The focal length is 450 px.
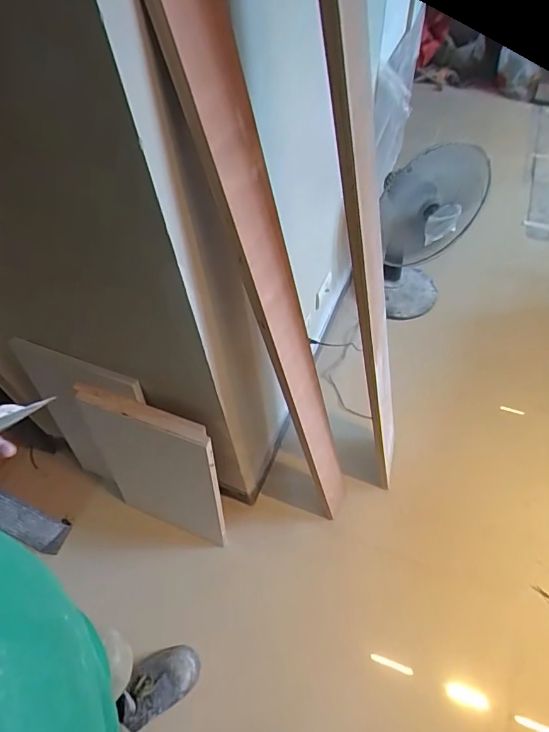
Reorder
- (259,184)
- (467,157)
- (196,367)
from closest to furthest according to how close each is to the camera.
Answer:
(259,184)
(196,367)
(467,157)

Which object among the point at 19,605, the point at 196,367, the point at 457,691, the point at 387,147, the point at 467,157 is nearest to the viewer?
the point at 19,605

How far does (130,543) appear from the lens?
124.9 cm

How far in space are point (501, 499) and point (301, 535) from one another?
564 mm

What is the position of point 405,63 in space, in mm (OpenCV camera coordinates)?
(468, -1079, 1620)

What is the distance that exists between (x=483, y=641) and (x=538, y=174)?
2.016 m

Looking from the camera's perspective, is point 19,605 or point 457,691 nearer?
point 19,605

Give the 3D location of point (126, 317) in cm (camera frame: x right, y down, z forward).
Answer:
(-27.1, -8.9, 83.3)

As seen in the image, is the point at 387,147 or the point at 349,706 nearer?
the point at 349,706

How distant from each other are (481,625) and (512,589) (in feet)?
0.386

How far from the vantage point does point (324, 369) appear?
1614 mm

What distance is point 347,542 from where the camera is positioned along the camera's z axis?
125.6 cm

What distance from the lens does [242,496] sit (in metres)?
1.255

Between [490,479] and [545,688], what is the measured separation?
485mm

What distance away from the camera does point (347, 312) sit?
5.552 feet

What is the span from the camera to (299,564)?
1259 mm

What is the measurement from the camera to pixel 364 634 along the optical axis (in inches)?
46.94

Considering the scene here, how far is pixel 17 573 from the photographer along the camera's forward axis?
0.890ft

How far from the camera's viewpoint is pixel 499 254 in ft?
5.821

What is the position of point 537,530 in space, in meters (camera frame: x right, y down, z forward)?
(0.701, 0.439, 1.211)

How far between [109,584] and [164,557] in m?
0.151

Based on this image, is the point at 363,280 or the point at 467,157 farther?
the point at 467,157

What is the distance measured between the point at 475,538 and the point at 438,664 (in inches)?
12.56
